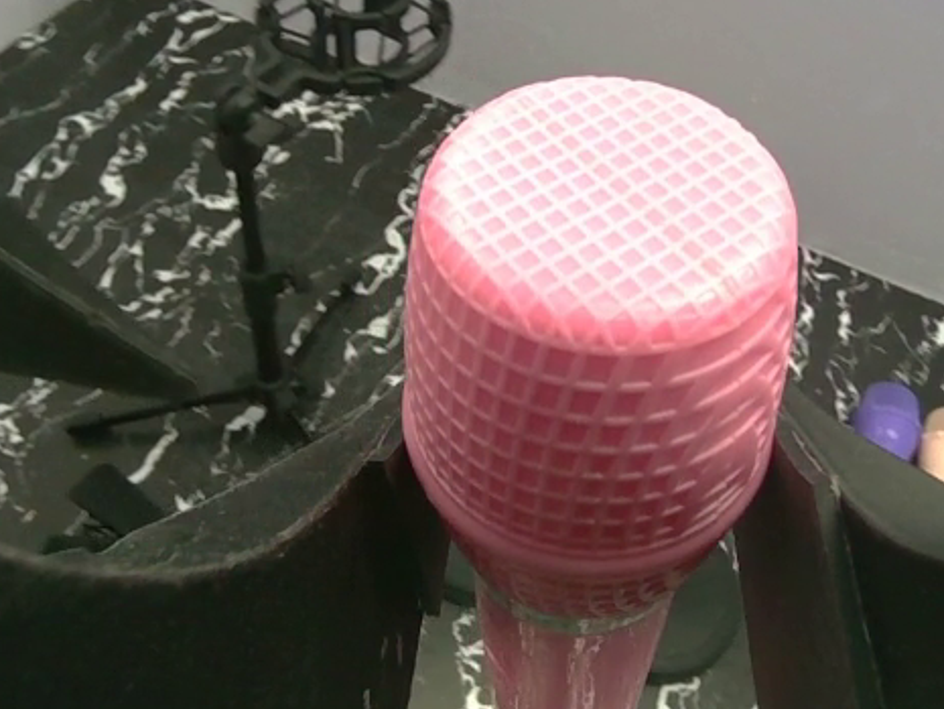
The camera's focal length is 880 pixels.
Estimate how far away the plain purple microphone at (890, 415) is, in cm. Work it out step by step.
True span ≈ 4.7 cm
Edge pixels: (860, 400), (920, 430)
Span in pixels = sqrt((920 - 860)^2 + (430 - 400)^2) = 67 px
Distance from the camera = focal length * true span / span in pixels = 880 * 4.7 / 67 = 61.7 cm
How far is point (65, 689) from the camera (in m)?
0.044
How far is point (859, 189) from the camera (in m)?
0.740
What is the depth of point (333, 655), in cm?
7.5
